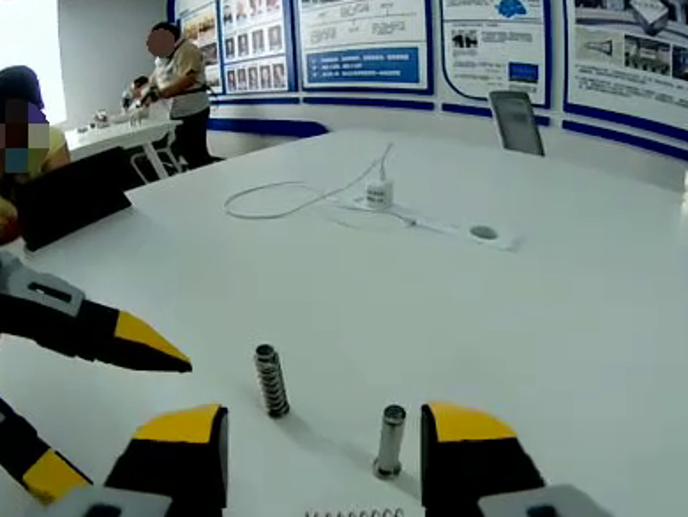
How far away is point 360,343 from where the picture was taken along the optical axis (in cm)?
30.1

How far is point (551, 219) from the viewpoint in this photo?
0.515 metres

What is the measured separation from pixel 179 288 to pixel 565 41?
2.121 metres

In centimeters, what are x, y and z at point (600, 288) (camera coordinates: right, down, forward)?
(28.9, 3.9, 34.5)

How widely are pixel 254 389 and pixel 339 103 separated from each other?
107.97 inches

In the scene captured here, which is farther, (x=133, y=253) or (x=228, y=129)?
(x=228, y=129)

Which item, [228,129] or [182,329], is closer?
[182,329]

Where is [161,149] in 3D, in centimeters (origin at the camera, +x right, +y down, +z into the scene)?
(-120.7, -71.3, 216.8)

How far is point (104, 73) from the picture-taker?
344.4 centimetres

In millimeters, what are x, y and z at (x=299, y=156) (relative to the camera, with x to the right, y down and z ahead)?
(-112, -257, 904)

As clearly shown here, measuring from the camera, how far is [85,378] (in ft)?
0.811

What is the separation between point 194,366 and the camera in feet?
0.902

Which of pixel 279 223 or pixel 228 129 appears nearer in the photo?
pixel 279 223

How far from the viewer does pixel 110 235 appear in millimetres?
514

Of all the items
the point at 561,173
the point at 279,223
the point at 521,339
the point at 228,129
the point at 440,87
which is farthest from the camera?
the point at 228,129

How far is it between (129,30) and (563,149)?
481.2 centimetres

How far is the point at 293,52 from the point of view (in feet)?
8.915

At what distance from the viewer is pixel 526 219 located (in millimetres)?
518

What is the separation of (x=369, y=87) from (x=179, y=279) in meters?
2.421

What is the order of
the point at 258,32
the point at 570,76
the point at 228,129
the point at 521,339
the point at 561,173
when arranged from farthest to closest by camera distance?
the point at 228,129, the point at 258,32, the point at 570,76, the point at 561,173, the point at 521,339

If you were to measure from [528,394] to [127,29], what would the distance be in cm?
516.3

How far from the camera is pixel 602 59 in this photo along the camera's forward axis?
1.386m

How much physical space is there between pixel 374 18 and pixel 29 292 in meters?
2.621
